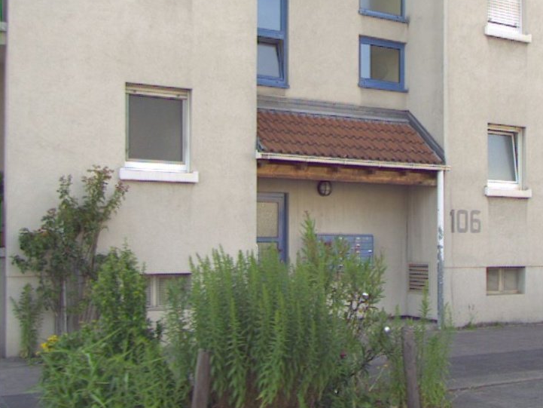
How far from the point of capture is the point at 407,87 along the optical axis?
13.5m

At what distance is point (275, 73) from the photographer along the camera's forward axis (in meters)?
12.5

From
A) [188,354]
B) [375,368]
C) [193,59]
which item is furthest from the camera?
[193,59]

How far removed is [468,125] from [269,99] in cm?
364

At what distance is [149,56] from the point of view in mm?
10347

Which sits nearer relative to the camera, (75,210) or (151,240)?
(75,210)

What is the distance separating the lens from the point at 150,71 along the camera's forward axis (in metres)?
10.3

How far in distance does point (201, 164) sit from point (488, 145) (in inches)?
232

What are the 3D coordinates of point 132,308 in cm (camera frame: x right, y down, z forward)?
(-110, 79, 587)

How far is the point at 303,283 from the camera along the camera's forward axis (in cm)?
571

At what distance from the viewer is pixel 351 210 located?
42.8 ft

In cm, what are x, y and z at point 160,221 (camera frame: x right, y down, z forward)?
(-152, 23, 1030)

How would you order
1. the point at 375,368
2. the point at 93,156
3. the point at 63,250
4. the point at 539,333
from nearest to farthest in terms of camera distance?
the point at 375,368, the point at 63,250, the point at 93,156, the point at 539,333

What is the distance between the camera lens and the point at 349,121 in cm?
1275

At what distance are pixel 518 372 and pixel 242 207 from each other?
4484mm

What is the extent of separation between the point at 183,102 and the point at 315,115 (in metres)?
2.81

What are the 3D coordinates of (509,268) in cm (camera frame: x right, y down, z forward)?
(445, 116, 1373)

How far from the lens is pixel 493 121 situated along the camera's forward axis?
13.5 metres

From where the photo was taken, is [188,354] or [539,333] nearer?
[188,354]

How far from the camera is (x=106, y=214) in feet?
32.6

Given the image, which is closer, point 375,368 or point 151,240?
point 375,368

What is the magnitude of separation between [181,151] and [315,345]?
5.91 metres

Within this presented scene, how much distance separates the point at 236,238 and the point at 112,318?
195 inches
